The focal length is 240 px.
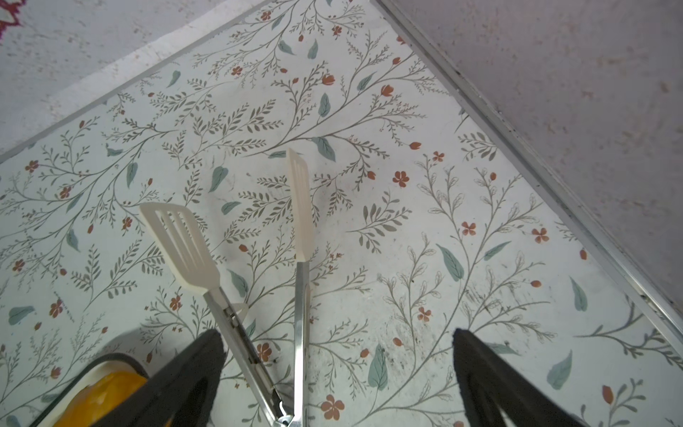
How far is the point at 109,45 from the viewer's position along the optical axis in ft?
1.093

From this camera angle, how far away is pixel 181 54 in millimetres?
347

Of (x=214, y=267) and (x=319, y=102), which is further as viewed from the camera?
(x=319, y=102)

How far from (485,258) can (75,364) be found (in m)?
0.418

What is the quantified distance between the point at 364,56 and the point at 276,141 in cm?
15.1

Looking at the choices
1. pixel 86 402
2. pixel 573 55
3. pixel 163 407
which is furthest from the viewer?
pixel 573 55

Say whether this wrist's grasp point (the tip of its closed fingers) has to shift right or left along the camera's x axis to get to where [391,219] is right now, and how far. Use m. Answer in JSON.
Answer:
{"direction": "right", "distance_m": 0.054}

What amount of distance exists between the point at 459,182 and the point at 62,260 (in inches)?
17.81

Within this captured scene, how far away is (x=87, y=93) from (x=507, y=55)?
574 millimetres

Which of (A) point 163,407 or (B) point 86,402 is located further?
(B) point 86,402

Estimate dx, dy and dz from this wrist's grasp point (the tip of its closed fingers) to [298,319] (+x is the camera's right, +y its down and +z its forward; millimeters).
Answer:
(-32, 34, 98)

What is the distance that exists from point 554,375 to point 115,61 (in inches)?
24.34

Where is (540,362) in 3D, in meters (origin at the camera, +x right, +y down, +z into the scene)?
(0.165, 0.119, 0.196)

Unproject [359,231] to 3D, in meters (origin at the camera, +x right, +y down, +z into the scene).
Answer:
(0.020, 0.022, 0.244)

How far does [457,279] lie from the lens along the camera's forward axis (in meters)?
0.220

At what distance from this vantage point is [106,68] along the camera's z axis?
1.144 ft

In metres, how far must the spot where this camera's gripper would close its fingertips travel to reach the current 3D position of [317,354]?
0.146

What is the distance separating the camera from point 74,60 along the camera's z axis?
328 mm

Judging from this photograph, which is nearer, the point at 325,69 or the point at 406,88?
the point at 406,88

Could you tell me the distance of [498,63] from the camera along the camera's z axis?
0.276 meters

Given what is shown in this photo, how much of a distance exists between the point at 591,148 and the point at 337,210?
257 millimetres

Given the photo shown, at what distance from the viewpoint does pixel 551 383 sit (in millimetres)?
191

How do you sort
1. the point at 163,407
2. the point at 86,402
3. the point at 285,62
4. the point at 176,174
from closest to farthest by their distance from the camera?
the point at 163,407 < the point at 86,402 < the point at 176,174 < the point at 285,62

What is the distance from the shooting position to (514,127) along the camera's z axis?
297mm

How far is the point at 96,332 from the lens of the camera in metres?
0.249

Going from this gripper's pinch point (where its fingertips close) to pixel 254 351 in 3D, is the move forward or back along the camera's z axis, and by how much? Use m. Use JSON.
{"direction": "forward", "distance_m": 0.111}

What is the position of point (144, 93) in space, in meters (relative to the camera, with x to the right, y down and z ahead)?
(-0.272, -0.151, 0.334)
